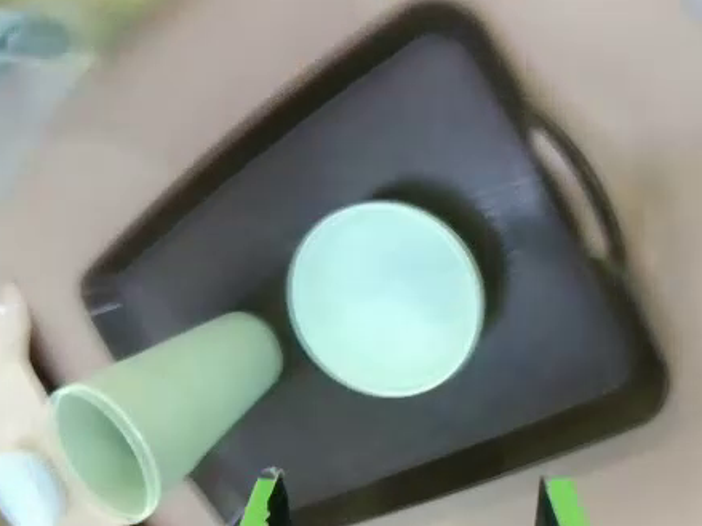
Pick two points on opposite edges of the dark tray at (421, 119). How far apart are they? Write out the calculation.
True span ~ 28.1 cm
Opposite edges: (262, 120), (490, 477)
Span in the image = sqrt((490 - 262)**2 + (477 - 120)**2) = 424 px
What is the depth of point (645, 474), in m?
0.374
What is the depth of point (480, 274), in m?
0.361
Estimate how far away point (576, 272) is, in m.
0.341
